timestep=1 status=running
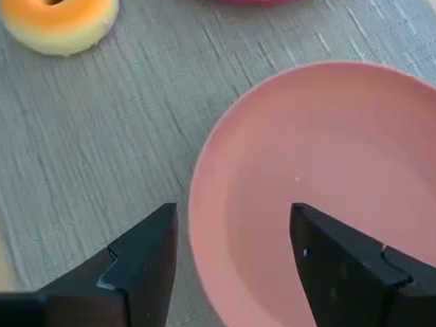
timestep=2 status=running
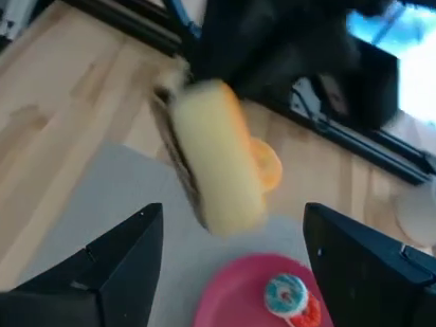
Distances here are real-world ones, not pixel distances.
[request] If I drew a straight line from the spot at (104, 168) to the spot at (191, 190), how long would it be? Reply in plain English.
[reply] Just about 0.312 meters.
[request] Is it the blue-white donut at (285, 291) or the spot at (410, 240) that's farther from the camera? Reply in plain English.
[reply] The spot at (410, 240) is the farther one.
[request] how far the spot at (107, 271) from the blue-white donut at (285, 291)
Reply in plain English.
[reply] 0.361 meters or so.
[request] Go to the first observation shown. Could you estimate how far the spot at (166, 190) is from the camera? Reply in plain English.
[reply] Looks like 0.230 meters.
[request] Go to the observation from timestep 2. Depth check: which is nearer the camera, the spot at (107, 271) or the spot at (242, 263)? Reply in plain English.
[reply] The nearer one is the spot at (107, 271).
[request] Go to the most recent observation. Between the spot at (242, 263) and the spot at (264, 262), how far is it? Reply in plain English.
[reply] Just about 0.029 meters.
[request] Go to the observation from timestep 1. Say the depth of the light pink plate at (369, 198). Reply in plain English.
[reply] Depth: 0.228 meters.
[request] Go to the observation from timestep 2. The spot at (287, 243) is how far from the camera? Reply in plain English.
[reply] Roughly 0.458 meters from the viewpoint.
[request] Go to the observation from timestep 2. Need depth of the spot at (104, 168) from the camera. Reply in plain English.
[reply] Maybe 0.400 meters.
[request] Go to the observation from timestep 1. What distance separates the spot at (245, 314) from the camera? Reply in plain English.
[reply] The depth is 0.199 meters.
